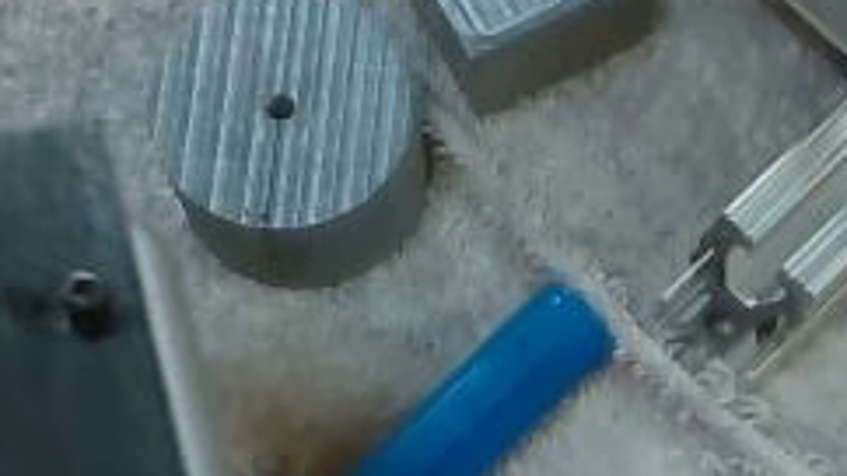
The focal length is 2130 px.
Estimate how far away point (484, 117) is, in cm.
42.5
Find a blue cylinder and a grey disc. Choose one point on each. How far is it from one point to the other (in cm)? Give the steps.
Blue cylinder: pixel (537, 362), depth ≈ 39.8 cm
Grey disc: pixel (285, 117), depth ≈ 40.0 cm
Gap in the image plane ≈ 6.6 cm
Depth gap = 40.0 - 39.8 = 0.2 cm
Distance = sqrt(gap in the image plane^2 + depth gap^2) = sqrt(6.6^2 + 0.2^2) = 6.6 cm
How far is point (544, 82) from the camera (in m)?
0.424
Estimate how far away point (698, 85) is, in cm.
42.9
